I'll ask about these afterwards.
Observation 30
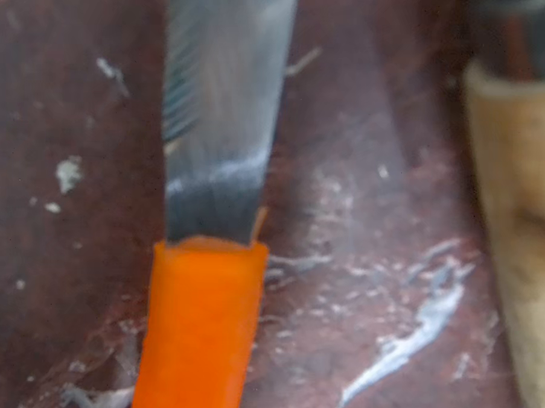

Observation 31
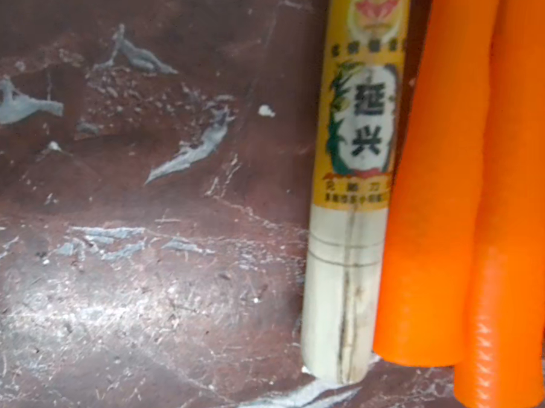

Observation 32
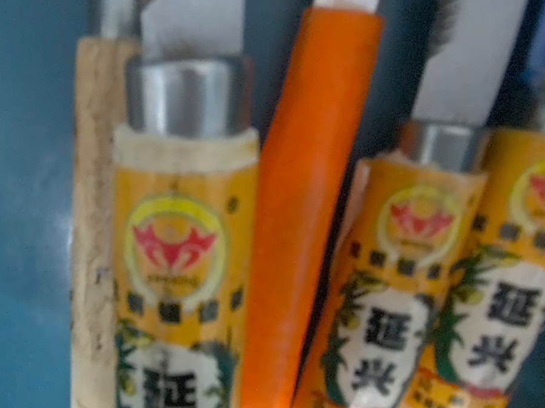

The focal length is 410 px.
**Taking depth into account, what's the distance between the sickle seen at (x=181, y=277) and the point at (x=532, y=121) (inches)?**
about 3.0 inches

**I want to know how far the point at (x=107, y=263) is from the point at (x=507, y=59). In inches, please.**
about 3.3 inches

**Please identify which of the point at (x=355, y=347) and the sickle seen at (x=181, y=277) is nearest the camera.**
the sickle seen at (x=181, y=277)

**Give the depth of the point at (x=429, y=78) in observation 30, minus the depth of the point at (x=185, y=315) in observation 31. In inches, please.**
-3.8 inches

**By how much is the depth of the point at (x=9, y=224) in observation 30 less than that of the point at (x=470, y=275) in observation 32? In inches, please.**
1.6 inches

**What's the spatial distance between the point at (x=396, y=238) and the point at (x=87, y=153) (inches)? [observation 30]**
about 2.0 inches

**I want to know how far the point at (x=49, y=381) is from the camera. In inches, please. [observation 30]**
about 2.9 inches

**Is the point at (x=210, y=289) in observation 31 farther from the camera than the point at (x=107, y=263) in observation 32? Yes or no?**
yes

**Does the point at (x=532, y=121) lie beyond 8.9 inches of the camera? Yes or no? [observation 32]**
no

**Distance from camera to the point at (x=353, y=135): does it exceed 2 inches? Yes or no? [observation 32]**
yes

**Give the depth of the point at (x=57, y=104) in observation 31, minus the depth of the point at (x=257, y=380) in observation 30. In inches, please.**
1.7 inches

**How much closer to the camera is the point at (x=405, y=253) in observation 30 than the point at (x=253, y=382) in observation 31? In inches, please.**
3.8 inches

